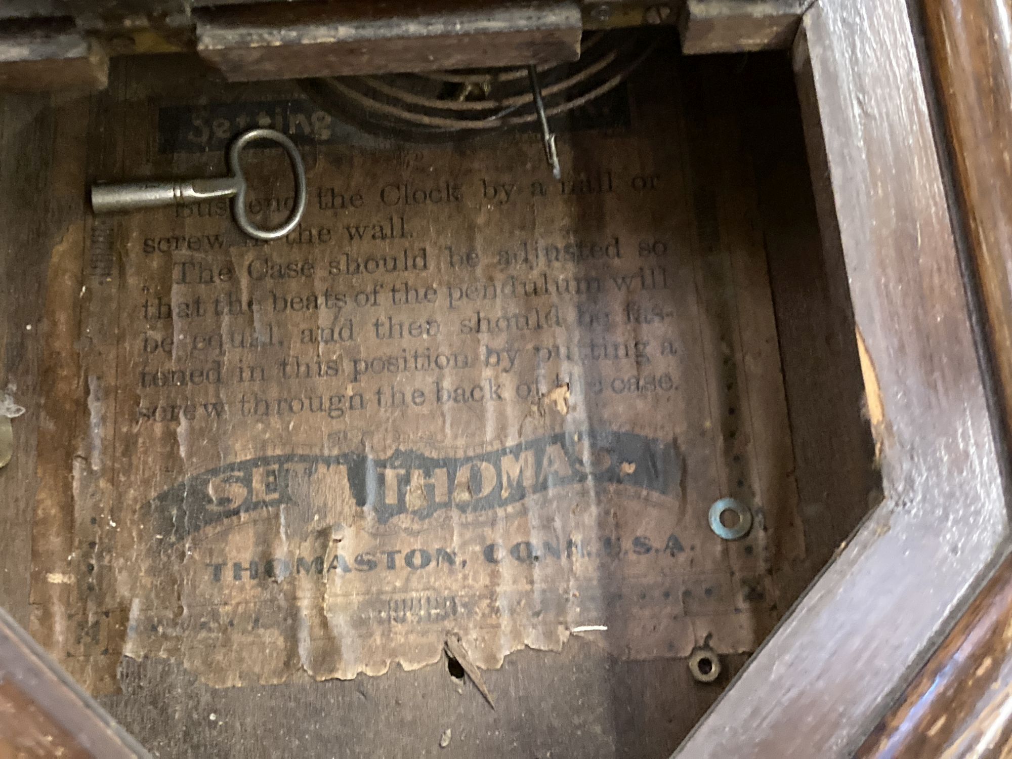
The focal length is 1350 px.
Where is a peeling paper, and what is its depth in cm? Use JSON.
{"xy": [417, 426], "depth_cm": 31.6}
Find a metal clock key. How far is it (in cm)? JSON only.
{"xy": [208, 189], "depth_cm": 32.4}
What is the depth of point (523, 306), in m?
0.32
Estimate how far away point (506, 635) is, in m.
0.30
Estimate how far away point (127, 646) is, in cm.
30.5
